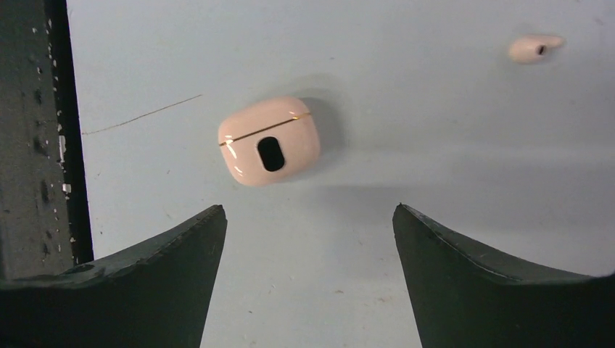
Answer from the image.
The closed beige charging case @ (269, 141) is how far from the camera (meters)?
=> 0.167 meters.
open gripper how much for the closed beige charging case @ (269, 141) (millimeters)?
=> 52 millimeters.
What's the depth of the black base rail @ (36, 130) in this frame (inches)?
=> 7.2 inches.
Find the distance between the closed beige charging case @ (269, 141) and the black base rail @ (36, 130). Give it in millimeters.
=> 140 millimeters.
